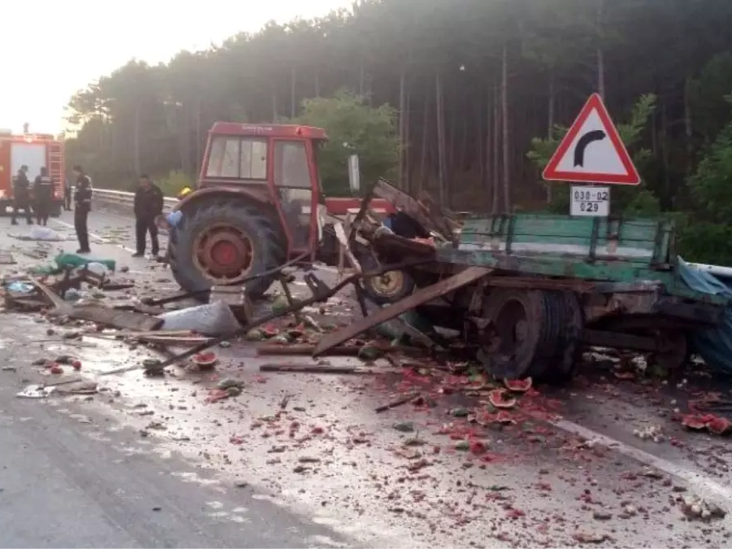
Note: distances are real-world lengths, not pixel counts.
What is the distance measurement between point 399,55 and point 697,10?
13.5 m

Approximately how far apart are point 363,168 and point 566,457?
30.9m

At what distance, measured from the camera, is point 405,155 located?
2122 inches

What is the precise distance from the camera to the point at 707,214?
20763 mm

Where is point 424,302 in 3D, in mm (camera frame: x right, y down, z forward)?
(542, 261, 9587)

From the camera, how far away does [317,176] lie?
46.0 feet

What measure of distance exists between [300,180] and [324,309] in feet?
6.65

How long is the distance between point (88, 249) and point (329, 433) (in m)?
15.2

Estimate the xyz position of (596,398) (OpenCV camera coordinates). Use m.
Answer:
(1.78, 0.96, 8.02)

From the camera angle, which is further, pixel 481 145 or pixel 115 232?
pixel 481 145

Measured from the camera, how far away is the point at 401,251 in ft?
34.7

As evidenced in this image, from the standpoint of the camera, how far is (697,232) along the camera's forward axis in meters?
18.8

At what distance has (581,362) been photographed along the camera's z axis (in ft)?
29.7

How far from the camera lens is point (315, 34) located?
61.6m

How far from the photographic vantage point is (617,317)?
8.39 metres

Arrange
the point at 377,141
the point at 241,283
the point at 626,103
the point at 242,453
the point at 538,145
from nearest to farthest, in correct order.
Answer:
the point at 242,453 < the point at 241,283 < the point at 538,145 < the point at 377,141 < the point at 626,103

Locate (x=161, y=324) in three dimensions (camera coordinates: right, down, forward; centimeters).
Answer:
(-214, 53, 1106)

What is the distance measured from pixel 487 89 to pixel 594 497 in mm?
47017

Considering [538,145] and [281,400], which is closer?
[281,400]

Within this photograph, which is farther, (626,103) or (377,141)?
(626,103)

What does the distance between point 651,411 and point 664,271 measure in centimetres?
117

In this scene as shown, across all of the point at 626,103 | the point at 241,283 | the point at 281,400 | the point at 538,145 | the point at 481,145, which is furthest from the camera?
the point at 481,145

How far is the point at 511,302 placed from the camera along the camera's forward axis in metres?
8.94
